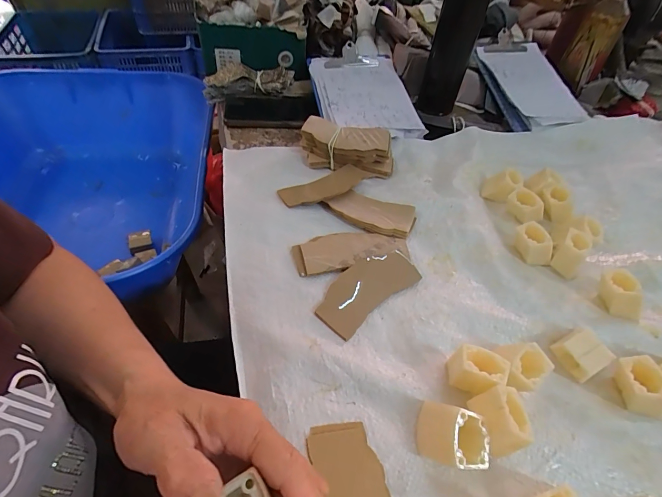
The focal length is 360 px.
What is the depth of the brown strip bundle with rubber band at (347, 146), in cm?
47.4
